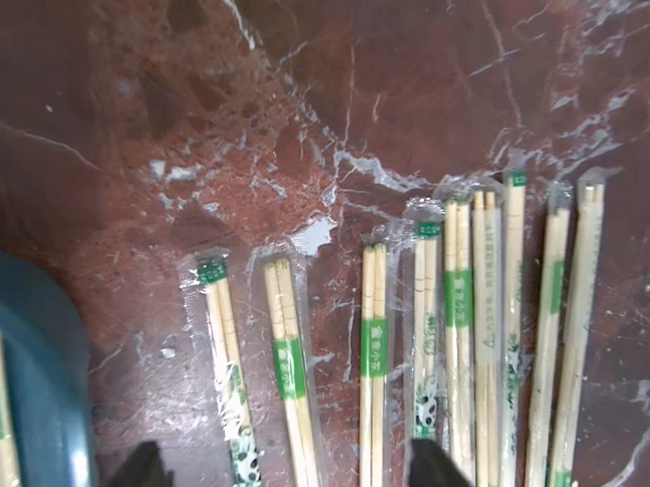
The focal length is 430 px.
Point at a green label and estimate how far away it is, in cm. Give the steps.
Position in the image: (291, 364)
Edges: (287, 340), (293, 398)
Span in the image = sqrt((293 - 287)^2 + (398 - 340)^2) = 58 px
Real span ≈ 2.6 cm
Depth = focal length * real span / span in the image = 430 * 2.6 / 58 = 19.3 cm
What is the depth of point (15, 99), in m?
0.152
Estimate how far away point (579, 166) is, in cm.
22.0
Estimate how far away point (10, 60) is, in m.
0.149
